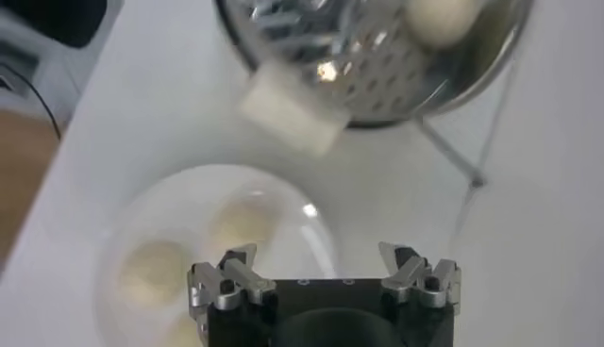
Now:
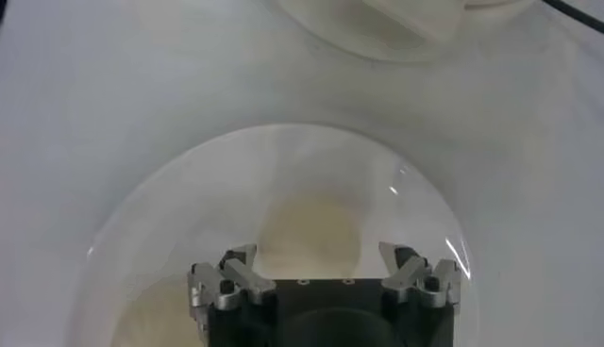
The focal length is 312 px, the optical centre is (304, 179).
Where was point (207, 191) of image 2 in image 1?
[184, 195]
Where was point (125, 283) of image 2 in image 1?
[129, 240]
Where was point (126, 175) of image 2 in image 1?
[139, 179]
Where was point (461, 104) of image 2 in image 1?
[349, 164]
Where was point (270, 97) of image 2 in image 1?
[230, 145]
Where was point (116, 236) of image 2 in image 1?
[129, 213]
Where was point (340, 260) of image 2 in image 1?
[257, 246]
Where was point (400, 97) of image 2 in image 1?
[310, 155]
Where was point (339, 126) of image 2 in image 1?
[269, 167]
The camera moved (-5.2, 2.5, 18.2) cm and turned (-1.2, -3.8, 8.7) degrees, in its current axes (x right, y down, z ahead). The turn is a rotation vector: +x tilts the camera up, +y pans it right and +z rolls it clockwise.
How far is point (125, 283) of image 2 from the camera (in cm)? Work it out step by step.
In image 1: (129, 240)
Lens distortion: small
Corrected for the turn = (129, 240) rotated by (1.2, 3.8, -8.7) degrees = (166, 255)
Disparity in x = 166 - 125 = 41 px
Pixels from centre = 166 - 304 = -138 px
Depth = (focal length · move right - pixels from centre · move ahead) / disparity = (312 · (-5.2) - (-138) · 18.2) / 41 = (-1622.4 - (-2511.6)) / 41 = 889.2 / 41 = 21.7 cm
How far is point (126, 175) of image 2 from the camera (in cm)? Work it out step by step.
In image 1: (139, 179)
Lens distortion: small
Corrected for the turn = (139, 179) rotated by (1.2, 3.8, -8.7) degrees = (166, 195)
Disparity in x = 166 - 126 = 40 px
Pixels from centre = 166 - 304 = -138 px
Depth = (focal length · move right - pixels from centre · move ahead) / disparity = (312 · (-5.2) - (-138) · 18.2) / 40 = (-1622.4 - (-2511.6)) / 40 = 889.2 / 40 = 22.2 cm
